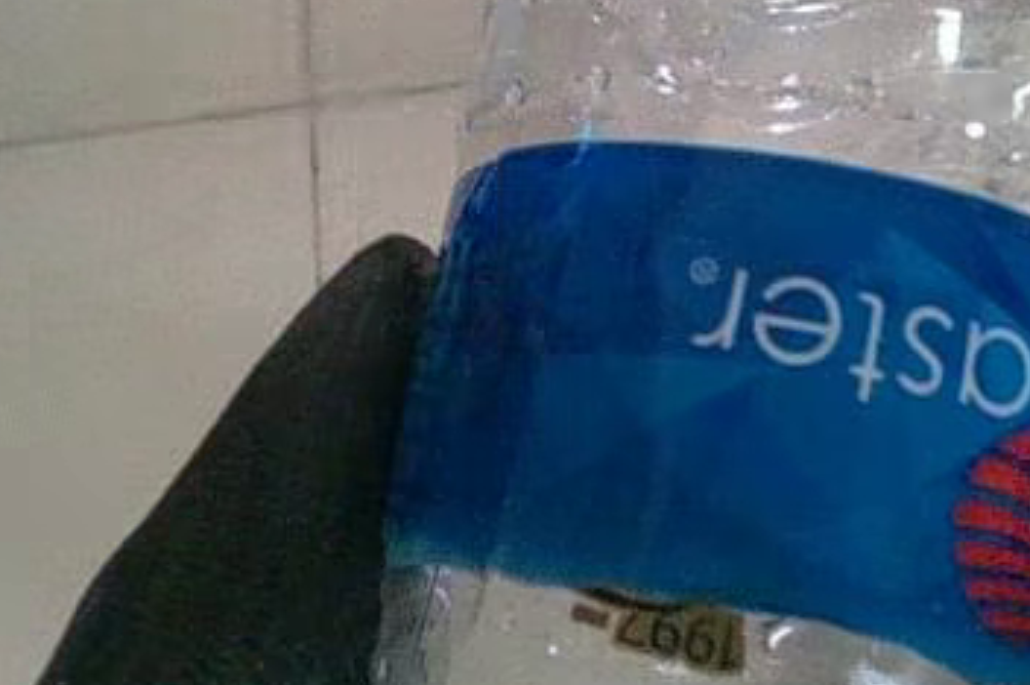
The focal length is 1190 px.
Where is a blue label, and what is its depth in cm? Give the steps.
Position in the image: (724, 376)
Edge pixels: (727, 603), (820, 162)
Apparent size = sqrt((820 - 727)^2 + (603 - 162)^2) = 451 px
Physical size ≈ 2.6 cm
Distance from the camera = focal length * physical size / apparent size = 1190 * 2.6 / 451 = 6.9 cm
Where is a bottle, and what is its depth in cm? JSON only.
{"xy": [756, 463], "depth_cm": 6.5}
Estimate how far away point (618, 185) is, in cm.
7.4
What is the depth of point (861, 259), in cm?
6.8
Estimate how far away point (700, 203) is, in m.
0.07
